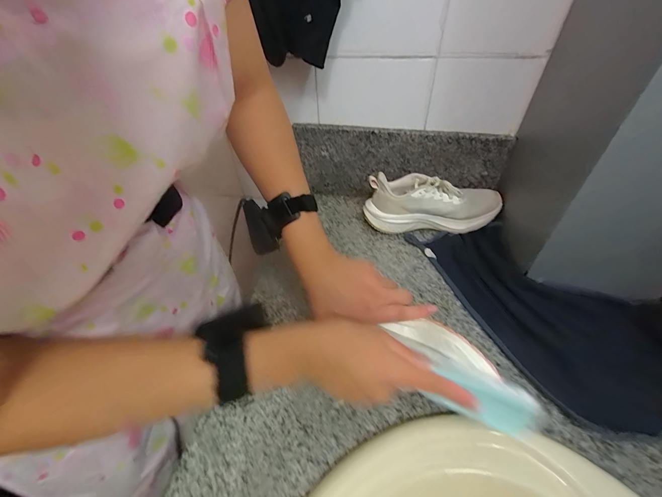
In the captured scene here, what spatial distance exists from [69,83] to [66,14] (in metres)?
0.03

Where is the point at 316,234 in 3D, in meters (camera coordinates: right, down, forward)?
(-0.018, -0.017, 0.367)

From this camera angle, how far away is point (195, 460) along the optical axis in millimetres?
316

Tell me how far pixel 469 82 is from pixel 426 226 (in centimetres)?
24.4

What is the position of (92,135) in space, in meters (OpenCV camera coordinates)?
(-0.149, -0.071, 0.184)

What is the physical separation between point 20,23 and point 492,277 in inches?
21.63

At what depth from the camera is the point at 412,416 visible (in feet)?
1.13

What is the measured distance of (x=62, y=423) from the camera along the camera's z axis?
0.20 meters

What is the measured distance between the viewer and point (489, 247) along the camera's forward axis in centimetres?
50.6

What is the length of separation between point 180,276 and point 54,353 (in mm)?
119

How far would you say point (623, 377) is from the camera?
37.1cm

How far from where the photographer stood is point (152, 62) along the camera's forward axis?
0.19 metres

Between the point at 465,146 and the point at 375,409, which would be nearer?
the point at 375,409

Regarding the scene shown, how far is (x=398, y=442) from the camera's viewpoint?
32.7 centimetres

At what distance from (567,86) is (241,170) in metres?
0.60

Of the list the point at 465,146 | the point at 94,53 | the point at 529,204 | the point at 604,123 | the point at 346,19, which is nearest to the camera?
the point at 94,53

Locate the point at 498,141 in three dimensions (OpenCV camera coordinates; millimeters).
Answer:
(298, -191, 525)

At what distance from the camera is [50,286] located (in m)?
0.20

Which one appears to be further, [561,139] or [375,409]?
[561,139]

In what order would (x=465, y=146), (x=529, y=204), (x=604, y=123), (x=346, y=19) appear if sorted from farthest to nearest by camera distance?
1. (x=529, y=204)
2. (x=465, y=146)
3. (x=346, y=19)
4. (x=604, y=123)

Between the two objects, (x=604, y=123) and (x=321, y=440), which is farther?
(x=604, y=123)

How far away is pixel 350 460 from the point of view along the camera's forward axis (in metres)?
0.32

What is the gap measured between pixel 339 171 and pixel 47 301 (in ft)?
1.64
